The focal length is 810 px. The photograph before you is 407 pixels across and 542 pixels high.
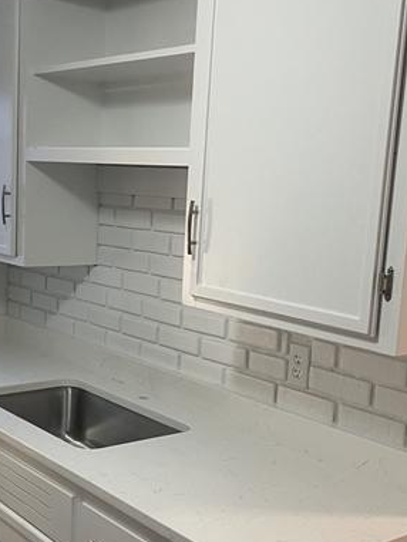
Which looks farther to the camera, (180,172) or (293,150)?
(180,172)

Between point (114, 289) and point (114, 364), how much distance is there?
0.91 ft

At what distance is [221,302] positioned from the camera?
2.08 meters

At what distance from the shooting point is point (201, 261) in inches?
83.2

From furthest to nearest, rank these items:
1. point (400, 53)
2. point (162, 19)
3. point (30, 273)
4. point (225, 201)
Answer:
point (30, 273)
point (162, 19)
point (225, 201)
point (400, 53)

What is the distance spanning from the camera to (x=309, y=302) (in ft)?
6.11

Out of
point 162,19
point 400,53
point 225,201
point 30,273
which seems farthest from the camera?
point 30,273

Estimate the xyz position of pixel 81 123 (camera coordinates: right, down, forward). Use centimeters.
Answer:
(-43, -52, 291)

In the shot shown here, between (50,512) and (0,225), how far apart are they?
120cm

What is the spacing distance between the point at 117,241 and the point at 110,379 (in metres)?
0.50

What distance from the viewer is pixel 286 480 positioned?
206cm

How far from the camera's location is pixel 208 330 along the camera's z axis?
261 cm

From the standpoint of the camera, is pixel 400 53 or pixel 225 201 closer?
pixel 400 53

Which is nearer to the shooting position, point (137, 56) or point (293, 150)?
point (293, 150)

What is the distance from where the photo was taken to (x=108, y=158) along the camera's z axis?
2.47m

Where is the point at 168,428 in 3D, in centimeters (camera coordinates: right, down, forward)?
(-11, 50, 252)

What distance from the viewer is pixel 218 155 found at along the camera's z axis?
6.70ft

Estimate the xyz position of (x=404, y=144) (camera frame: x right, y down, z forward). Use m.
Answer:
(0.40, -0.25, 1.68)

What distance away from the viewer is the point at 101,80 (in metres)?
2.88

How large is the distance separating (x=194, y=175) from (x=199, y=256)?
208 millimetres

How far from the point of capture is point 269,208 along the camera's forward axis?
1.93 meters

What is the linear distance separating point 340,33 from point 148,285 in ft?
4.23

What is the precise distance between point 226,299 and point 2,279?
180cm
